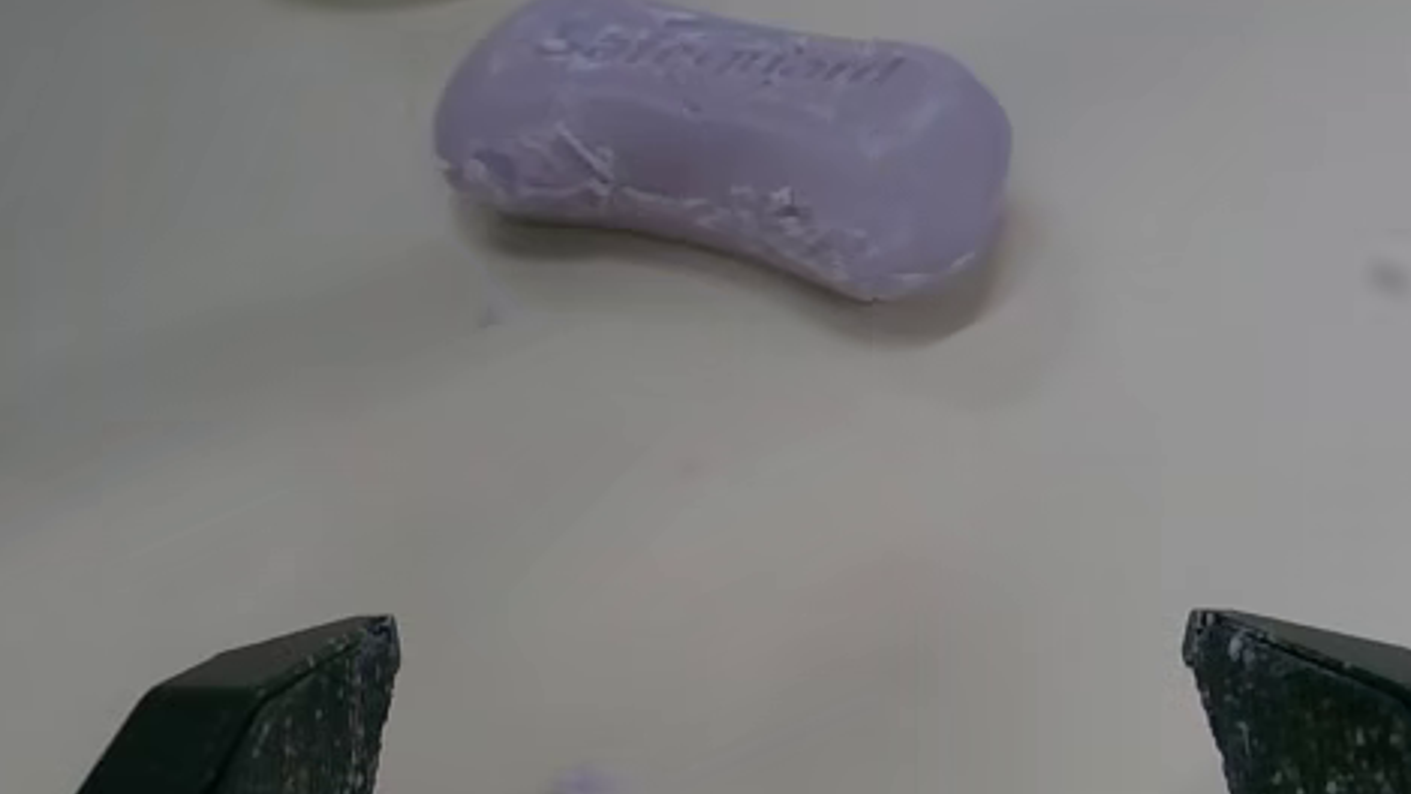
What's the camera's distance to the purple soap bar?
15.5 cm.

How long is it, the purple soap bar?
8.2 cm.

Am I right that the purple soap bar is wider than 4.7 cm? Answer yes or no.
No.

